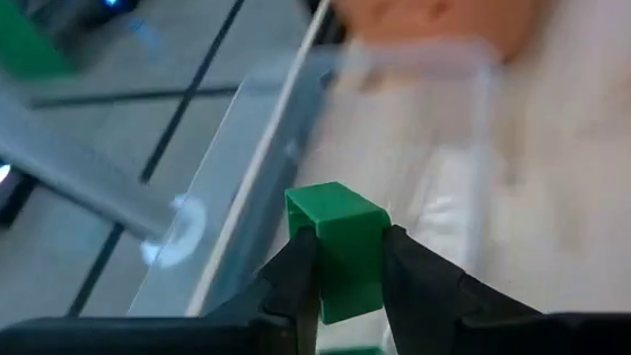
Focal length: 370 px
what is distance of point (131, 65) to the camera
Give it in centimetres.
243.7 cm
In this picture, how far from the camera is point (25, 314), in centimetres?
155.1 cm
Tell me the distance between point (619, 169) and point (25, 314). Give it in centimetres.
205.3 cm
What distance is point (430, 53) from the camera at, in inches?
10.4 in
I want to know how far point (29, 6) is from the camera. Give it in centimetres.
272.0 cm
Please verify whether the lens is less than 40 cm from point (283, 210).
yes
